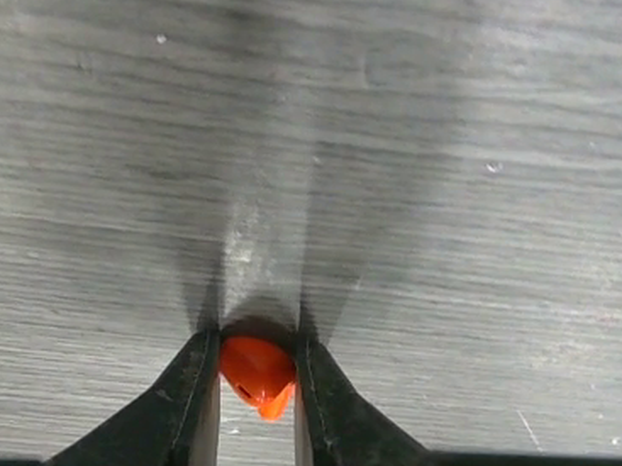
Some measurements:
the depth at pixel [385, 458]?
about 80 mm
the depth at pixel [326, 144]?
about 110 mm
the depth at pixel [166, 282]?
about 132 mm
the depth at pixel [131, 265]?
about 128 mm
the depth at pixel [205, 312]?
about 139 mm
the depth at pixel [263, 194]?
about 117 mm
